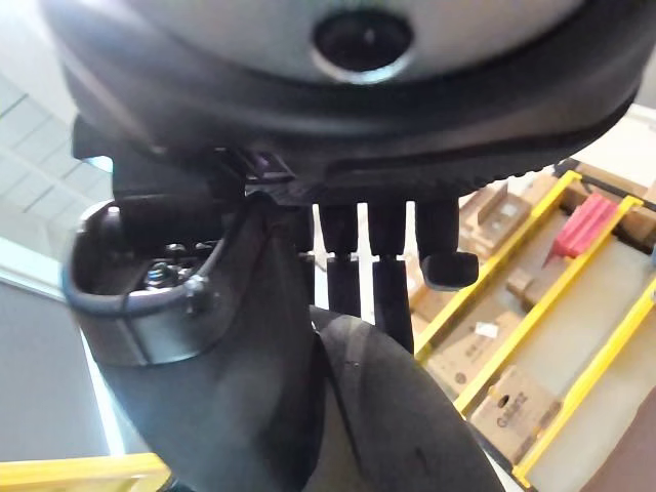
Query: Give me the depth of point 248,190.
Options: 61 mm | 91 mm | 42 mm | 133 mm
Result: 61 mm
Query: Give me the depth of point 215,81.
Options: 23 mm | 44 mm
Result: 44 mm
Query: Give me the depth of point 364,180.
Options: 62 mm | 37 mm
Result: 62 mm
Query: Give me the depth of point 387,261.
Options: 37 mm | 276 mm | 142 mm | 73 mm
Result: 142 mm
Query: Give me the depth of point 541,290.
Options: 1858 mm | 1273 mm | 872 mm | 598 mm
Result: 1273 mm
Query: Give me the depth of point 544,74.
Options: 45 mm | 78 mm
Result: 45 mm
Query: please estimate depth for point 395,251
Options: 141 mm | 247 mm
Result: 141 mm
